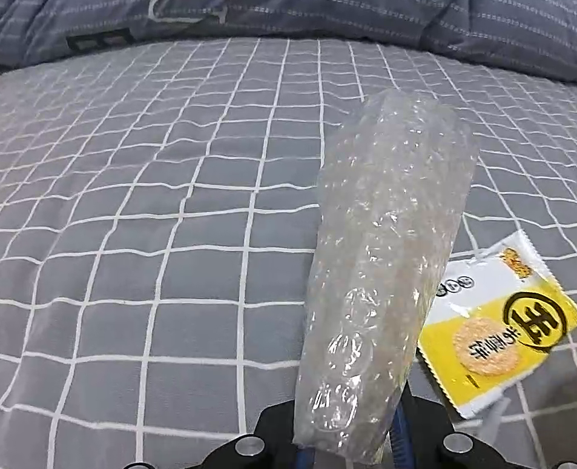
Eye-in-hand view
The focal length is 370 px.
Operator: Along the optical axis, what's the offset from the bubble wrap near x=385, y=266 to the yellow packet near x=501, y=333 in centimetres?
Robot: 8.2 centimeters.
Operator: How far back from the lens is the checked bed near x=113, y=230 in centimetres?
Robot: 24.3 centimeters.
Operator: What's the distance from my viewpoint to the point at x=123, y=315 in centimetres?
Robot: 19.3 centimeters.
